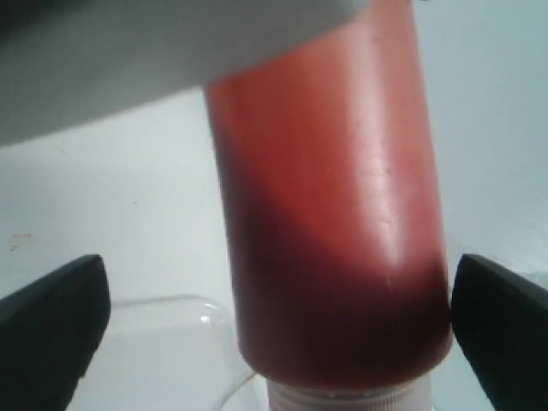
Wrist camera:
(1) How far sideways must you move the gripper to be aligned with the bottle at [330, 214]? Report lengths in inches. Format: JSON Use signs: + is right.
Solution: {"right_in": 0.4}
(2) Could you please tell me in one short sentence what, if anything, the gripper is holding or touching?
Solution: The right finger appears to be touching a red cylindrical object that stands between the two fingers.
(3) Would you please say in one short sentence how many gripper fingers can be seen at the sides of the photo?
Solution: Two gripper fingers can be seen.
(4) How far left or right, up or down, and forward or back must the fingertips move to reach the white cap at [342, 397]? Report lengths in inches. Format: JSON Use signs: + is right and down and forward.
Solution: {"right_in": 0.6, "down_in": 0.2, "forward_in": -1.0}
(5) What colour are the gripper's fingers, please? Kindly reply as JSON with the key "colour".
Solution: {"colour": "black"}
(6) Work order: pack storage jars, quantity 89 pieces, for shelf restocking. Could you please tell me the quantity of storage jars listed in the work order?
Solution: 89 pieces
